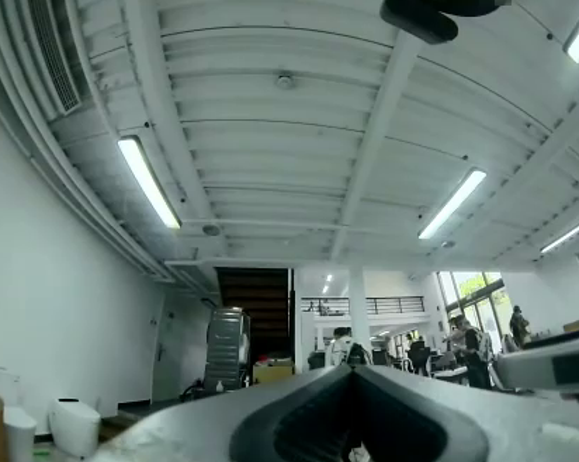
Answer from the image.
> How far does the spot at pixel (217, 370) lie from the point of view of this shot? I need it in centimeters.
253.3 centimeters from the camera.
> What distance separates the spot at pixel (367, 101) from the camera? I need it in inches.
It's 56.4 inches away.
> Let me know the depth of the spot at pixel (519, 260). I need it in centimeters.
292.8 centimeters from the camera.
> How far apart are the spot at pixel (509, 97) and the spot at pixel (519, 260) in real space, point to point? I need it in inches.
Straight line: 166.9 inches.
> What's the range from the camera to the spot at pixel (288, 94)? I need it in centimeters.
The spot at pixel (288, 94) sits about 148.8 centimeters away.
